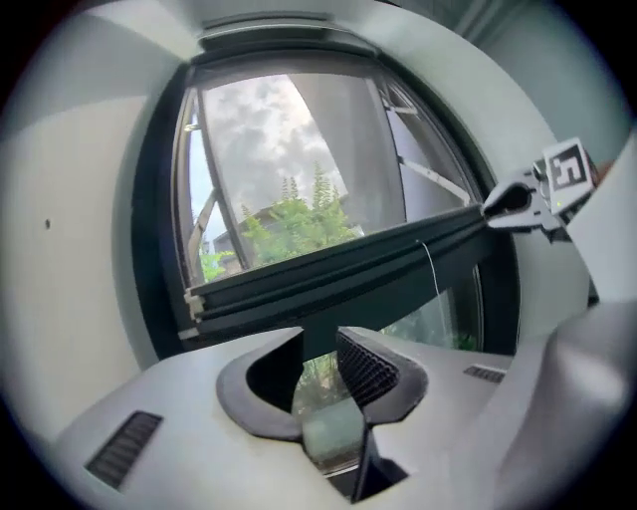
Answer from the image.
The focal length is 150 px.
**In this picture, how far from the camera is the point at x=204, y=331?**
6 inches or so.

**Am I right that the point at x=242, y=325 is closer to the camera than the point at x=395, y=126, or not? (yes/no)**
Yes

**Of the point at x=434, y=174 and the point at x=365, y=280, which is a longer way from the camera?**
The point at x=434, y=174 is further away.

